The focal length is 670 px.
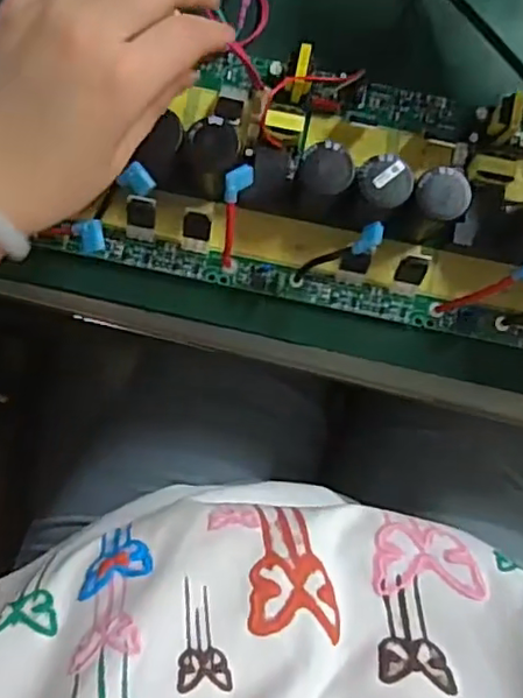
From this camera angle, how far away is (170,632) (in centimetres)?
24.1

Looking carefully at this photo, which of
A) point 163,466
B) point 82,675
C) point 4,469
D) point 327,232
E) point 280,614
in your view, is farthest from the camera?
point 4,469

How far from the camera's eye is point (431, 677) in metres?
0.255

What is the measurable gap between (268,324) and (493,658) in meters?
0.204

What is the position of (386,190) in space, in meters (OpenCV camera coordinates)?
(0.064, -0.082, 0.341)

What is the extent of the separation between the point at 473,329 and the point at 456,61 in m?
0.162

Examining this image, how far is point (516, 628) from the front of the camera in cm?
26.5

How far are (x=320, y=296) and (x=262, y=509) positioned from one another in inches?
5.42

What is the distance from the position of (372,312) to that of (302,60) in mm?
148

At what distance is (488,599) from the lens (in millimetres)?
276

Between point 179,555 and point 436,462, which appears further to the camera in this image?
point 436,462

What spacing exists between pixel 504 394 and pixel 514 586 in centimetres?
16.5

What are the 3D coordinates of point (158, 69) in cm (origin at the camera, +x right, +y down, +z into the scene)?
(-4.1, -11.3, 26.2)

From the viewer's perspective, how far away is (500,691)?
0.251 metres

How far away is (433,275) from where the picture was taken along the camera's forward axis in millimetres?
392

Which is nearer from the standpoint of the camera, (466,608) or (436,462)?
(466,608)

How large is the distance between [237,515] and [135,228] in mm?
171

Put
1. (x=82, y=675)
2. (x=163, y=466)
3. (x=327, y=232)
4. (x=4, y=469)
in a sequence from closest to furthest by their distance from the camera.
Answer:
(x=82, y=675)
(x=327, y=232)
(x=163, y=466)
(x=4, y=469)

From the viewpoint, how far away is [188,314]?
0.400 m

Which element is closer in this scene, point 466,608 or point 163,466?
point 466,608

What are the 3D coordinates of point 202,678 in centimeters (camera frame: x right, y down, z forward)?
(-2.0, 10.9, 23.4)

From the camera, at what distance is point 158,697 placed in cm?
22.5

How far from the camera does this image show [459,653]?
0.264 meters
